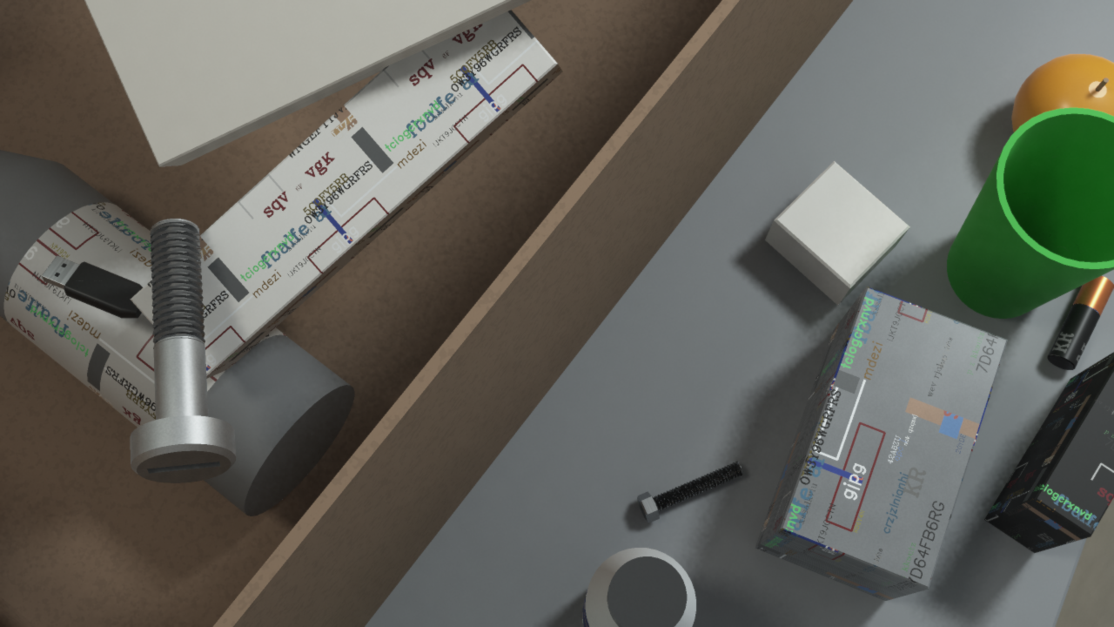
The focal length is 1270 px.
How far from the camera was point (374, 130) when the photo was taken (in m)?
0.515

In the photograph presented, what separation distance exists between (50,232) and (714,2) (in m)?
0.368

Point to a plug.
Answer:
(94, 286)

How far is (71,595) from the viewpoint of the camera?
611 mm

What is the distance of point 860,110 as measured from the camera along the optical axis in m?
0.686

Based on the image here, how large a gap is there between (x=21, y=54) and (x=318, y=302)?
22.3 centimetres

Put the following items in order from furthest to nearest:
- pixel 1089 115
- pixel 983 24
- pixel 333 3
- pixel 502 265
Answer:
pixel 983 24
pixel 502 265
pixel 1089 115
pixel 333 3

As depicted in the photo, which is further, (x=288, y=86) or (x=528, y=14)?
(x=528, y=14)

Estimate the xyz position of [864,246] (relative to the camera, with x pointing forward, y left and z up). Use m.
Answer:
(0.631, -0.153, 0.033)

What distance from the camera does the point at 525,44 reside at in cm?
50.7

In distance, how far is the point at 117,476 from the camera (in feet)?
2.059

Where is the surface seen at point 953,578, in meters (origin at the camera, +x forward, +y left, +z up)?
(0.615, -0.193, -0.129)

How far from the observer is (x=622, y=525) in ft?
2.043

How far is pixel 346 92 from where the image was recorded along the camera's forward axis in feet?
2.254

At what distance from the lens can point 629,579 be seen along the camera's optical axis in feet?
1.588

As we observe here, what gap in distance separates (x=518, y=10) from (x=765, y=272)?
0.200 m

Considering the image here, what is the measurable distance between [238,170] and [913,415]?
1.206 ft

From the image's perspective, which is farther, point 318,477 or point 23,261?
point 318,477
